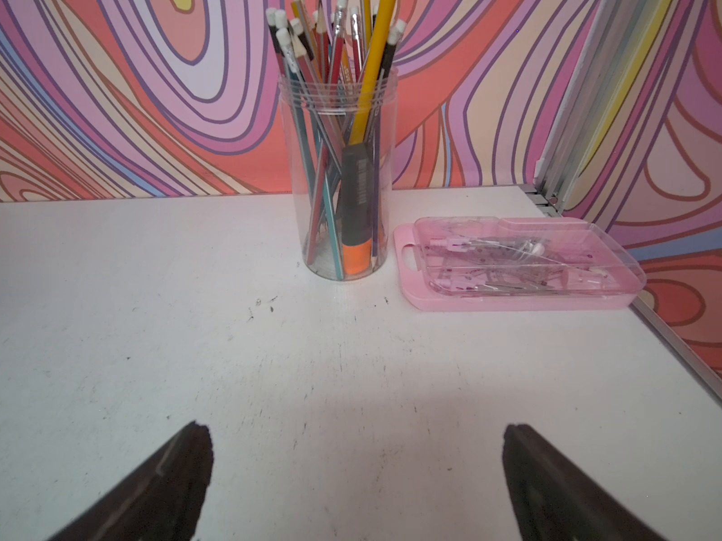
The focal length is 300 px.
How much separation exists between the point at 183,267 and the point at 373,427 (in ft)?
0.777

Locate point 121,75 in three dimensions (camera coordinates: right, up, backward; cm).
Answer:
(-27.5, 20.9, -34.9)

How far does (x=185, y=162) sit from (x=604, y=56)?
0.523 metres

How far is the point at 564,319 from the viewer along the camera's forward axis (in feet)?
0.863

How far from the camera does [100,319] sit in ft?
0.840

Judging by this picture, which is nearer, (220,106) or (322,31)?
(322,31)

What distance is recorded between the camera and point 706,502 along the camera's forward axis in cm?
17.1

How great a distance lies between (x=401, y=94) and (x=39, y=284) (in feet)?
1.369

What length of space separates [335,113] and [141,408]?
22.2 centimetres

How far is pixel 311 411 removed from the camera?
0.666ft

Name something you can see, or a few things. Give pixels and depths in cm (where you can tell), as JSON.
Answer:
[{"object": "clear pencil cup", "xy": [339, 178]}, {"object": "pink tray", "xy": [521, 262], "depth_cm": 29.3}]

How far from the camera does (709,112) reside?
0.863 ft

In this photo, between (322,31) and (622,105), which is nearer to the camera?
(322,31)

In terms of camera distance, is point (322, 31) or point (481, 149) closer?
point (322, 31)

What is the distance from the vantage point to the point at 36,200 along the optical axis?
42.5 centimetres

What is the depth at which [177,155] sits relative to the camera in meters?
0.403

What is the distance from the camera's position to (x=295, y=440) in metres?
0.190

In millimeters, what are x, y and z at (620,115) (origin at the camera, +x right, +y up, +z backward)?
(290, 162, -335)
